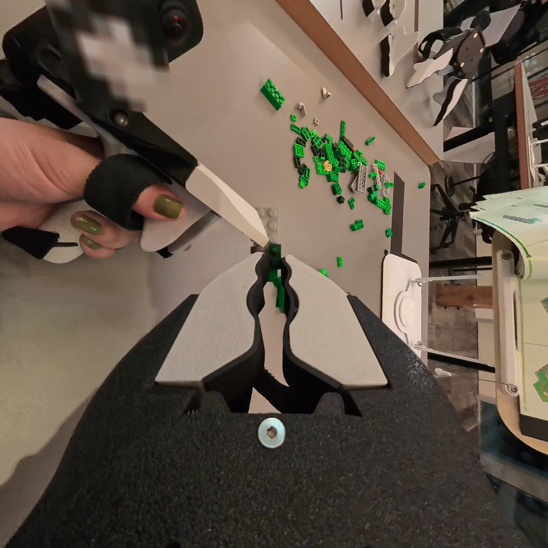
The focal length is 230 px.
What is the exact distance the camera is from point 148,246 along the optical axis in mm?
136

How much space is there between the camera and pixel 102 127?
0.111m

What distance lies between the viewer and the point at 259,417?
52 mm

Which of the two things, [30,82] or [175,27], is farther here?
[175,27]

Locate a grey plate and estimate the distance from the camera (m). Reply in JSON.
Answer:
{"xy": [271, 221], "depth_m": 0.150}

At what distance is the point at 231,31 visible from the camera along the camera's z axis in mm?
276

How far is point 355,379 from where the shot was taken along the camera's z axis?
64mm

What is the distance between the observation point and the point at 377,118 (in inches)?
18.44

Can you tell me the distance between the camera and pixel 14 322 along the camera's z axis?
0.160 metres

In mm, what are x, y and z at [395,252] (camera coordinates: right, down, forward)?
(255, -46, 483)

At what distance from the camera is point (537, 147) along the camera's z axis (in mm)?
1367

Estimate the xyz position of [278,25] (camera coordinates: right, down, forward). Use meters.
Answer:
(0.007, -0.349, 0.323)

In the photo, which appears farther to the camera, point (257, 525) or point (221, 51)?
point (221, 51)

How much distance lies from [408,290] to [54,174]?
0.554 metres

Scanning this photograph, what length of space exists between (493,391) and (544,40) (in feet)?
12.193

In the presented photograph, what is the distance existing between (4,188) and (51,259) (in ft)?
0.171

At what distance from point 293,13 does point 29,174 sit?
425 millimetres

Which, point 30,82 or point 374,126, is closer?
point 30,82
